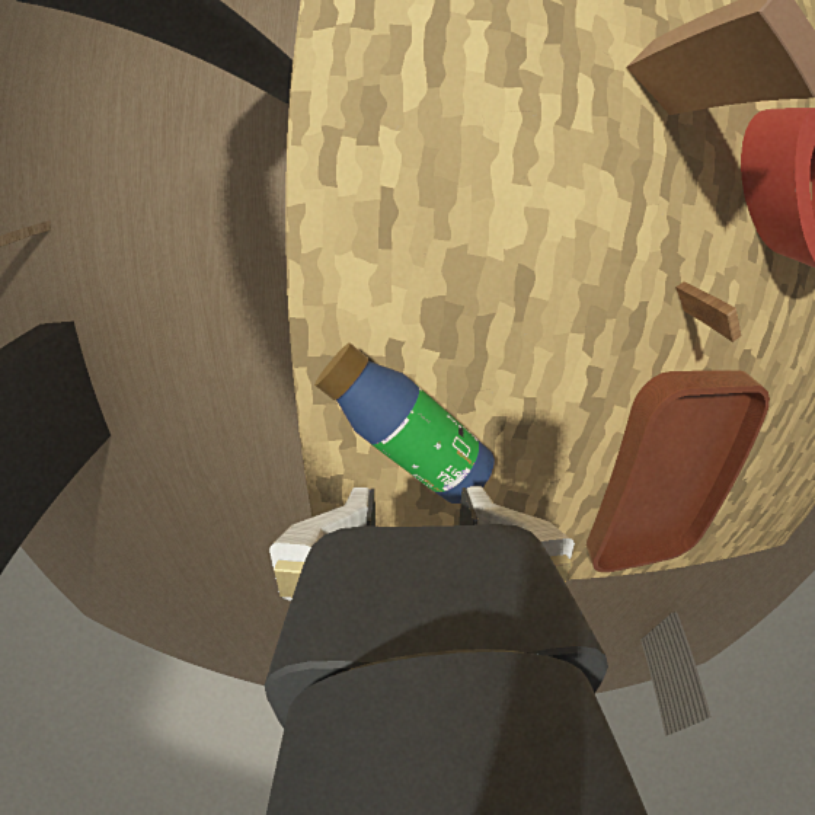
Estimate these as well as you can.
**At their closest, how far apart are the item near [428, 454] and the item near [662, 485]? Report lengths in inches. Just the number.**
4.1

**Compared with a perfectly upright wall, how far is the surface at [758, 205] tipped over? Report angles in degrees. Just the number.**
0

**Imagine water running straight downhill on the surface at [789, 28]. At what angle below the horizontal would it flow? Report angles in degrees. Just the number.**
0

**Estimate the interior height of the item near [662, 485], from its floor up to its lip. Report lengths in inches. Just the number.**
0.8

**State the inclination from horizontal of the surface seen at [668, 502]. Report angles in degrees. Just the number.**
0

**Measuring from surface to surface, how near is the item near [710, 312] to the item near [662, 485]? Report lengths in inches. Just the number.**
1.7

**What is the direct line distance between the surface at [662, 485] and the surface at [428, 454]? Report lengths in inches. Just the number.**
8.6

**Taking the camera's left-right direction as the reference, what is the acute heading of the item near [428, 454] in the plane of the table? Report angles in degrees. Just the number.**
44

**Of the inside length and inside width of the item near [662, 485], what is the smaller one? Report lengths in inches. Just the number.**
4.7

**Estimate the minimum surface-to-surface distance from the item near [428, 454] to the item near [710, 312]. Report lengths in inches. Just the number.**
6.2

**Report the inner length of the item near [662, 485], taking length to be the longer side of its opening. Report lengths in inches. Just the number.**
7.6

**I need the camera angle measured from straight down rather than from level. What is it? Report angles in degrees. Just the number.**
32

